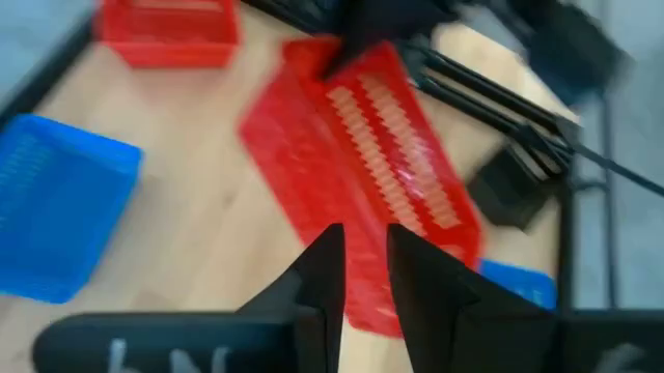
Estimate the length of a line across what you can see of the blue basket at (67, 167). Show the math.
Real span ≈ 15.9 cm
Opposite edges: (33, 297), (75, 129)
Apparent span = √((75 - 33)² + (297 - 129)²) = 173 px
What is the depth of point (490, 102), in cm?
58.8
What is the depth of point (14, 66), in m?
0.391
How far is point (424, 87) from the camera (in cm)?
55.1
